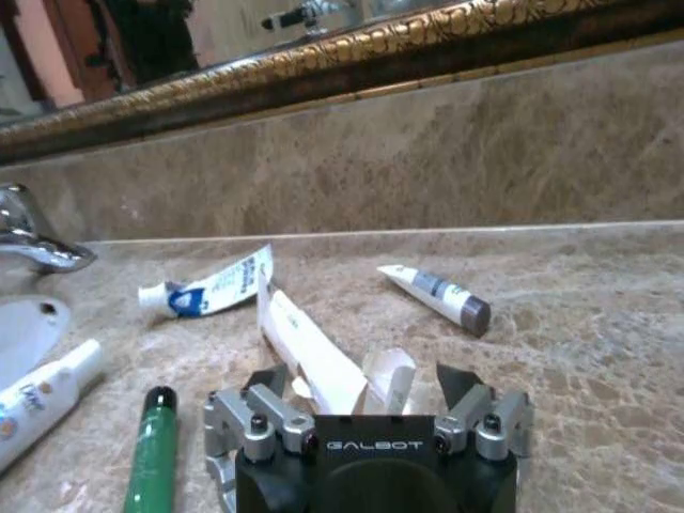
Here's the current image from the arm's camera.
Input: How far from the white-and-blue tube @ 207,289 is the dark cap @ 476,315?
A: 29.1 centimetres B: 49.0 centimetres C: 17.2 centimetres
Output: A
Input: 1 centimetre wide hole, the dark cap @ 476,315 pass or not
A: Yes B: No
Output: B
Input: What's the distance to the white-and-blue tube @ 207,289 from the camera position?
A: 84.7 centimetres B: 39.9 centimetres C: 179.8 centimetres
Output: B
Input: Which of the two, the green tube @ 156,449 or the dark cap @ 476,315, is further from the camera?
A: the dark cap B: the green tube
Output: A
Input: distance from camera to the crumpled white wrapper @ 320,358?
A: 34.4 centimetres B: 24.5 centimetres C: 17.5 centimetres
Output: B
